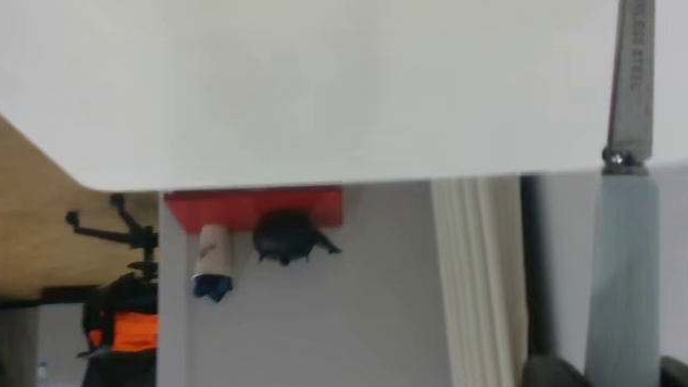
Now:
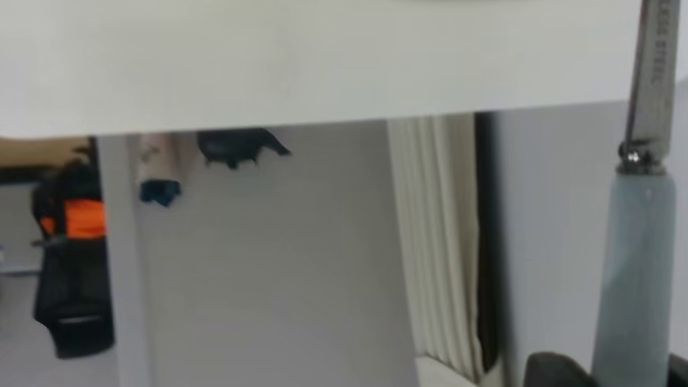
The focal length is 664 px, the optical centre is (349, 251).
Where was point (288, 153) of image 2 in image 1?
[339, 252]
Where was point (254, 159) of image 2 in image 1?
[307, 256]
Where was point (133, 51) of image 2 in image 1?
[229, 75]
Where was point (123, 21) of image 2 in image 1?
[228, 37]
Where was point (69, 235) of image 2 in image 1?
[115, 348]
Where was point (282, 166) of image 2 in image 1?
[331, 265]
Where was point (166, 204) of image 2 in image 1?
[219, 299]
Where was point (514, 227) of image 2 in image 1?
[565, 318]
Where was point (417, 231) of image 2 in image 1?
[465, 325]
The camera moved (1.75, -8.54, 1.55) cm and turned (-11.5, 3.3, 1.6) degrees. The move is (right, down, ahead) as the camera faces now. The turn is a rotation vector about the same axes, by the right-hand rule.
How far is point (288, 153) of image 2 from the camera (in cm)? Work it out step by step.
Match in image 1: (339, 252)
Lens distortion: small
Corrected for the turn = (339, 252) rotated by (11.5, -3.3, -1.6) degrees = (298, 118)
Disparity in y = 118 - 153 = -35 px
Pixels from centre = 118 - 251 = -133 px
Depth = (focal length × move down - pixels from centre × move ahead) / disparity = (664 × (-8.54) - (-133) × 1.55) / (-35) = (-5670.56 - (-206.15)) / (-35) = -5464.41 / (-35) = 156.1 cm
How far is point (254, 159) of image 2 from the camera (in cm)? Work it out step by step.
Match in image 1: (307, 256)
Lens distortion: small
Corrected for the turn = (307, 256) rotated by (11.5, -3.3, -1.6) degrees = (265, 123)
Disparity in y = 123 - 159 = -36 px
Pixels from centre = 123 - 251 = -128 px
Depth = (focal length × move down - pixels from centre × move ahead) / disparity = (664 × (-8.54) - (-128) × 1.55) / (-36) = (-5670.56 - (-198.4)) / (-36) = -5472.16 / (-36) = 152.0 cm
